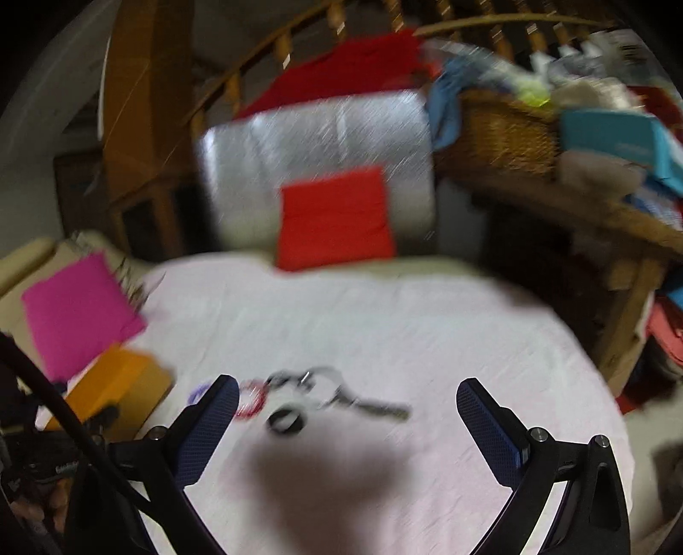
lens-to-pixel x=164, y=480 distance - 42 mm
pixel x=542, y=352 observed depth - 337 mm
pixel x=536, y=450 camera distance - 54 mm
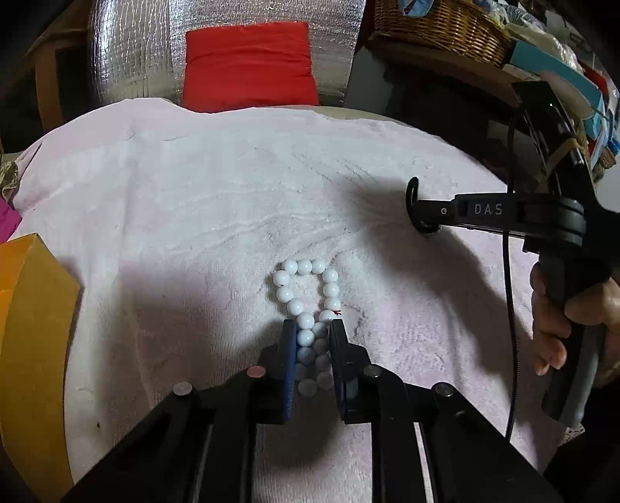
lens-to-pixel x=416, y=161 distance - 309 mm
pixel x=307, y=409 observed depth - 104 mm
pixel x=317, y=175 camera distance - 234 mm
